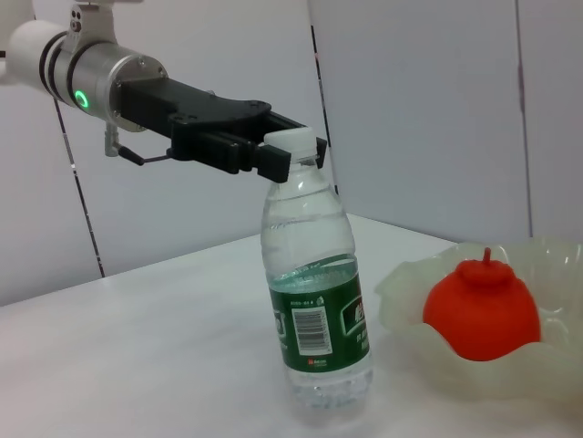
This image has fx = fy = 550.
| length estimate for the bottle at [306, 233] | 7.7 in. |
| breadth of the bottle at [306, 233] | 2.5 in. |
